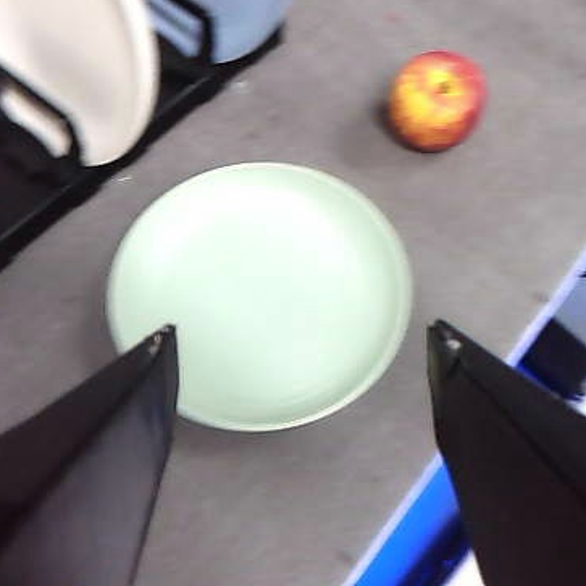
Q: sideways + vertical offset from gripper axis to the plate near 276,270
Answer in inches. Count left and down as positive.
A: 0.8, 6.3
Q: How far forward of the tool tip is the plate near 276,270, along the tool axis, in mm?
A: 366
